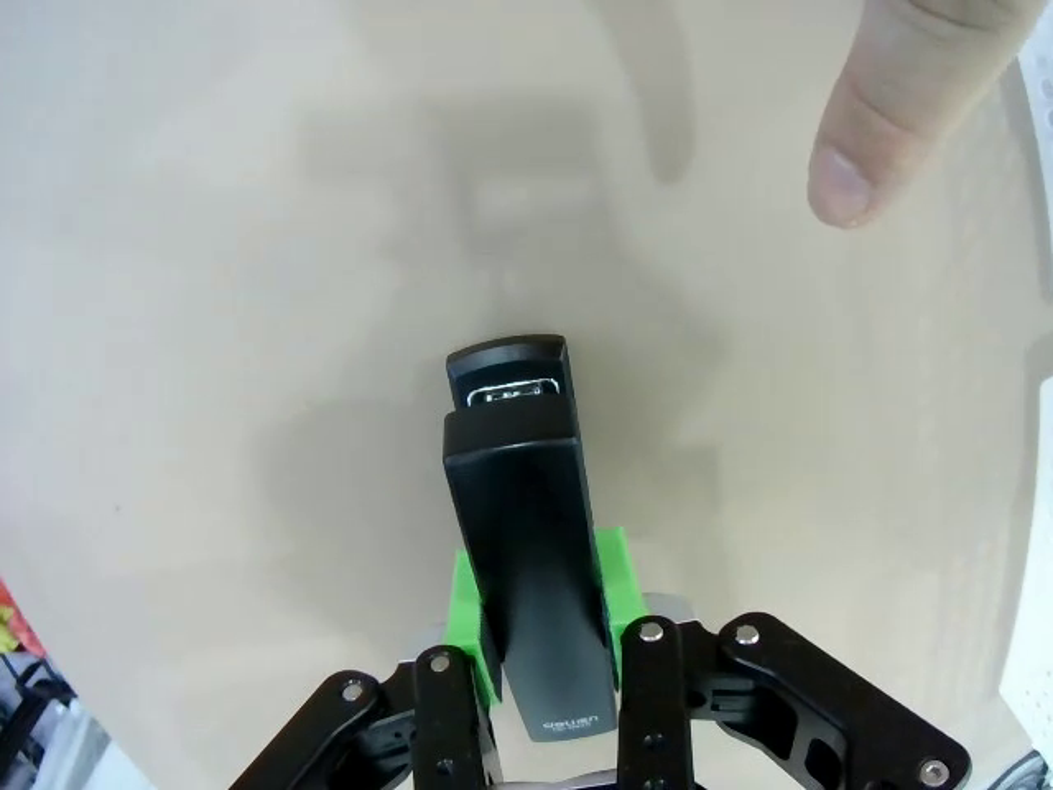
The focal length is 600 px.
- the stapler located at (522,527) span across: 26 millimeters
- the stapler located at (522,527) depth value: 118 millimeters
